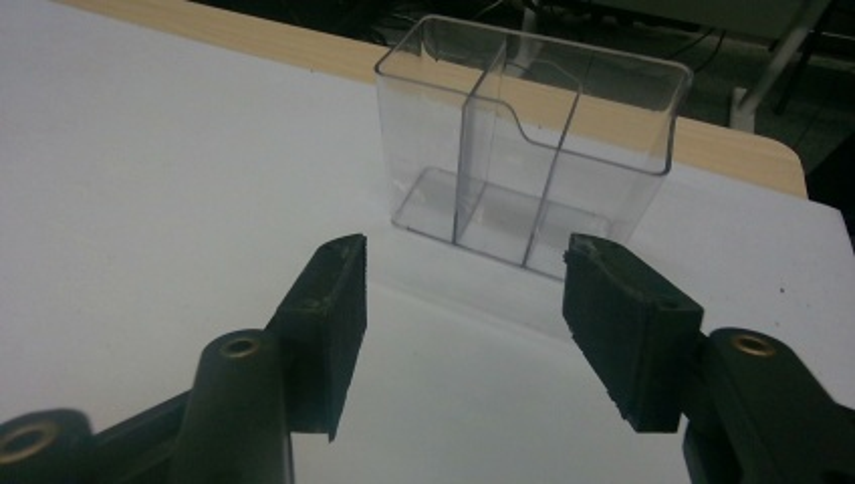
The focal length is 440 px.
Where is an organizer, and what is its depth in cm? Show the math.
Pixel: (533, 180)
Edge pixels: (381, 122), (661, 179)
Size in the image = √((661 − 381)² + (179 − 122)²) = 286 px
True size ≈ 12.4 cm
Depth = focal length × true size / size in the image = 440 × 12.4 / 286 = 19.1 cm
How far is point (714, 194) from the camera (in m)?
0.28
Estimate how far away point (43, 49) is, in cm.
40.2
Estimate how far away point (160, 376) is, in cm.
20.7
